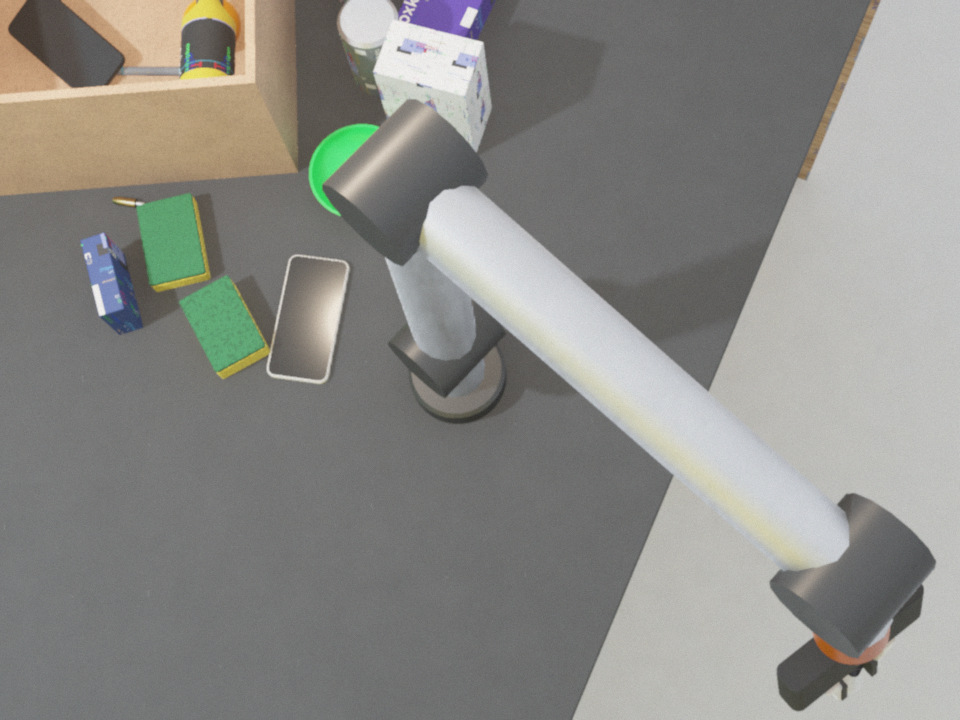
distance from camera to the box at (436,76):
1.41 m
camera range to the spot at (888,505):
2.20 m
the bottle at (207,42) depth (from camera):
1.46 m
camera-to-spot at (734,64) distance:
1.56 m
